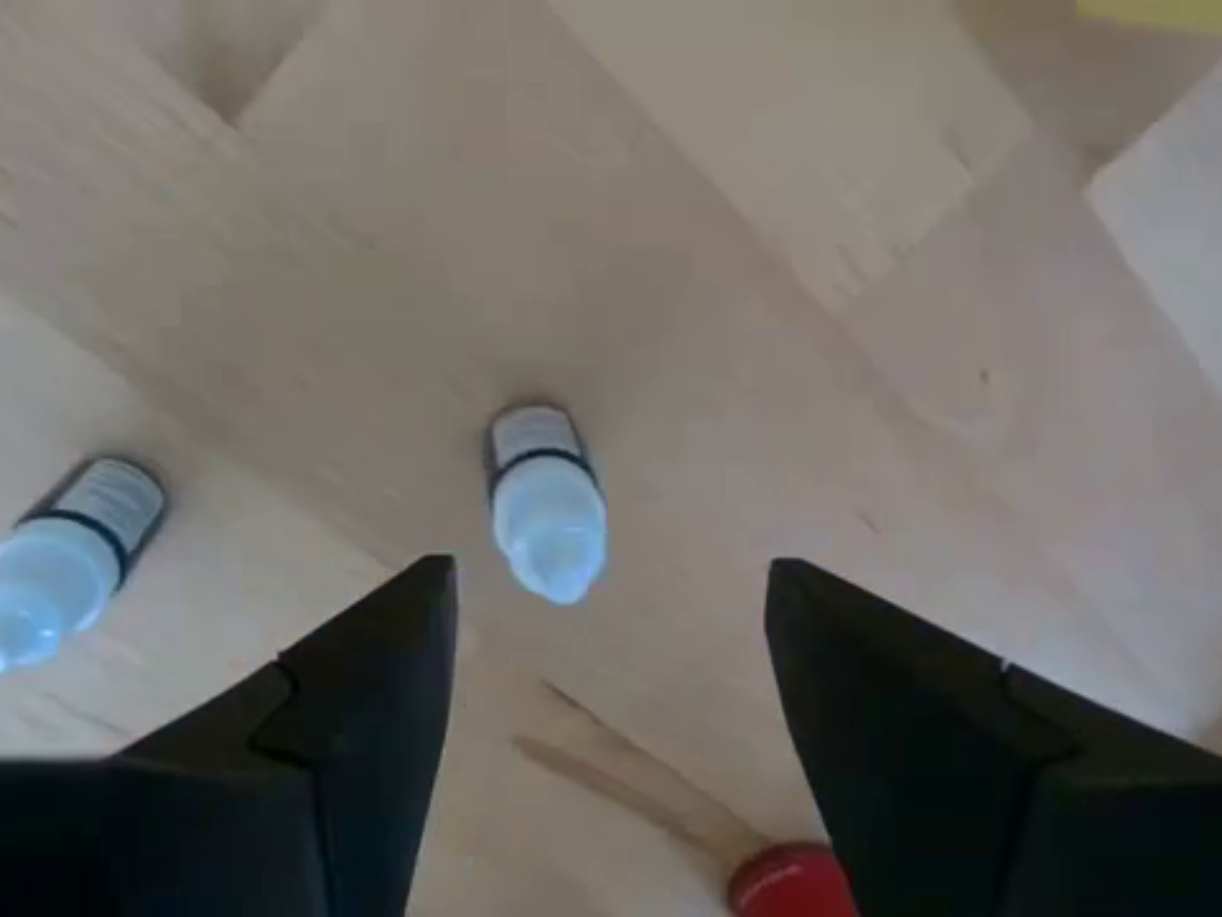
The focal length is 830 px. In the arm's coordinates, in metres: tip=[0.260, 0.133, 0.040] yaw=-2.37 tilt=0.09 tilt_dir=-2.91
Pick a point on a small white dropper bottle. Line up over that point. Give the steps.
Small white dropper bottle: pixel (546, 500)
Going straight down, the gripper lands at: (609, 546)
Error right in the image: about -0.009 m
Error up in the image: about 0.005 m
Image right, in the arm's axes = (cos(yaw), sin(yaw)) = (cos(-2.37), sin(-2.37)) = (-0.717, -0.697)
Image up, in the arm's axes = (-sin(yaw), cos(yaw)) = (0.697, -0.717)
Move = error right * image right + error up * image up = -0.009 * (-0.717, -0.697) + 0.005 * (0.697, -0.717) = (0.010, 0.003) m
Target = tip + move = (0.260, 0.133) + (0.010, 0.003) = (0.270, 0.136) m
Distance to move = sqrt(0.010^2 + 0.003^2) = 0.010 m
Lined up to begin with (within 0.02 m)? 0.010 < 0.02, so yes
